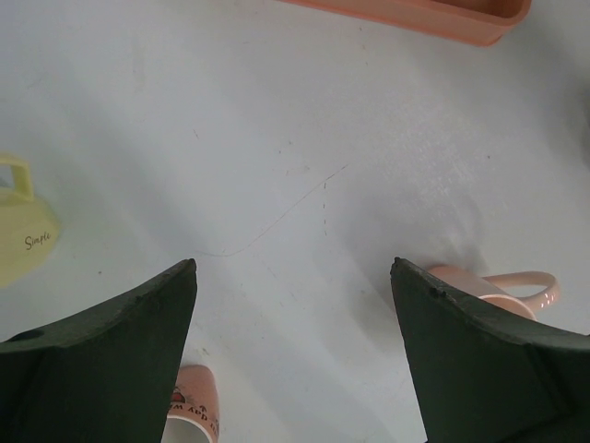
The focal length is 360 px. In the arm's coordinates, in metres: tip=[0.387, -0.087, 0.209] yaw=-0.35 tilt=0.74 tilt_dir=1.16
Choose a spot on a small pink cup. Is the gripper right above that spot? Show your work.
Small pink cup: at (195, 415)
Going straight down, the gripper lands at: (285, 212)
Gap right in the image ≈ -0.075 m
Gap up in the image ≈ -0.154 m
Image right, in the arm's axes = (cos(yaw), sin(yaw)) = (cos(-0.35), sin(-0.35)) = (0.939, -0.343)
Image up, in the arm's axes = (-sin(yaw), cos(yaw)) = (0.343, 0.939)
Move = gap right × image right + gap up × image up = -0.075 × (0.939, -0.343) + (-0.154) × (0.343, 0.939) = (-0.123, -0.119) m
Target = tip + move = (0.387, -0.087) + (-0.123, -0.119) = (0.264, -0.206) m
Length of the move = √((-0.123)² + (-0.119)²) = 0.171 m
Lined up (within 0.02 m)? 0.171 ≥ 0.02, so no
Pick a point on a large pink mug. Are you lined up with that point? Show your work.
Large pink mug: at (484, 288)
Going straight down, the gripper lands at: (285, 212)
Gap right in the image ≈ 0.161 m
Gap up in the image ≈ -0.057 m
Image right, in the arm's axes = (cos(yaw), sin(yaw)) = (cos(-0.35), sin(-0.35)) = (0.939, -0.343)
Image up, in the arm's axes = (-sin(yaw), cos(yaw)) = (0.343, 0.939)
Move = gap right × image right + gap up × image up = 0.161 × (0.939, -0.343) + (-0.057) × (0.343, 0.939) = (0.132, -0.109) m
Target = tip + move = (0.387, -0.087) + (0.132, -0.109) = (0.519, -0.196) m
Length of the move = √(0.132² + (-0.109)²) = 0.171 m
Lined up (within 0.02 m)? 0.171 ≥ 0.02, so no
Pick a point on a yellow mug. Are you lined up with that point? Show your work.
Yellow mug: at (20, 231)
Going straight down, the gripper lands at: (285, 212)
Gap right in the image ≈ -0.200 m
Gap up in the image ≈ -0.004 m
Image right, in the arm's axes = (cos(yaw), sin(yaw)) = (cos(-0.35), sin(-0.35)) = (0.939, -0.343)
Image up, in the arm's axes = (-sin(yaw), cos(yaw)) = (0.343, 0.939)
Move = gap right × image right + gap up × image up = -0.200 × (0.939, -0.343) + (-0.004) × (0.343, 0.939) = (-0.189, 0.065) m
Target = tip + move = (0.387, -0.087) + (-0.189, 0.065) = (0.198, -0.022) m
Length of the move = √((-0.189)² + 0.065²) = 0.200 m
Lined up (within 0.02 m)? 0.200 ≥ 0.02, so no
